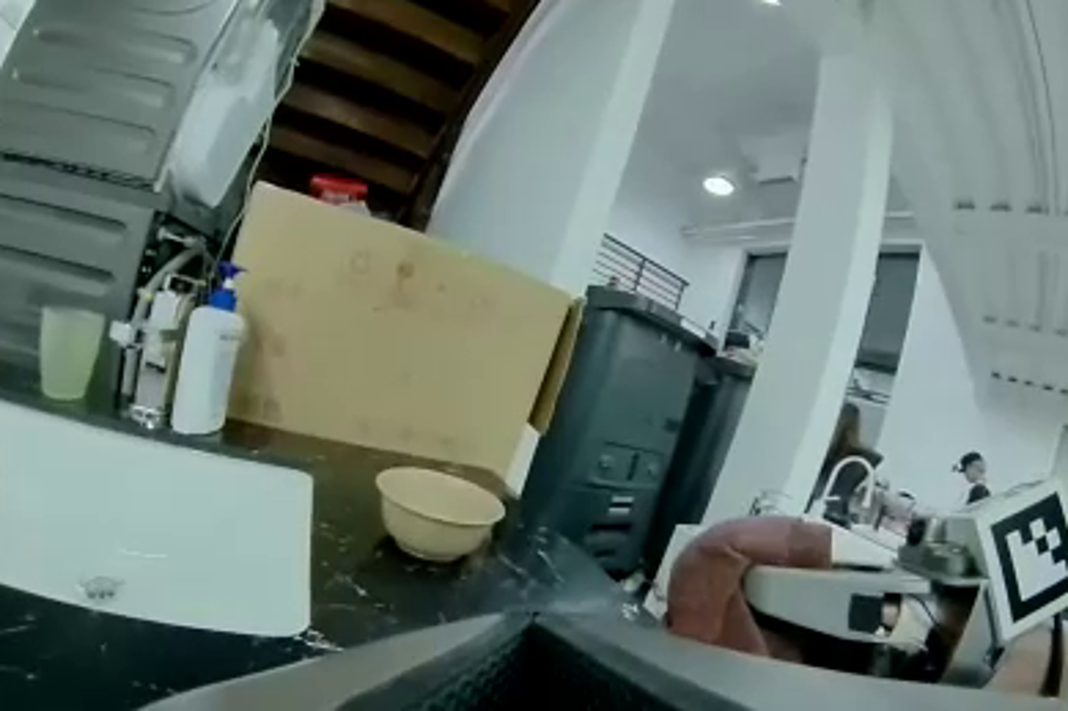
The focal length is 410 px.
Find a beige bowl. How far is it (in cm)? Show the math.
Location: (440, 525)
Edge pixels: (382, 499), (489, 534)
Size in pixels = sqrt((489 - 382)^2 + (534 - 499)^2) = 113 px
Physical size: about 9.3 cm
Distance = focal length * physical size / size in pixels = 410 * 9.3 / 113 = 33.7 cm
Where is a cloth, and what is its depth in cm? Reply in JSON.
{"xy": [706, 602], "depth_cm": 22.0}
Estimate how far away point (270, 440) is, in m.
0.496
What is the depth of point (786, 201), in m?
4.295
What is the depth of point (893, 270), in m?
3.559
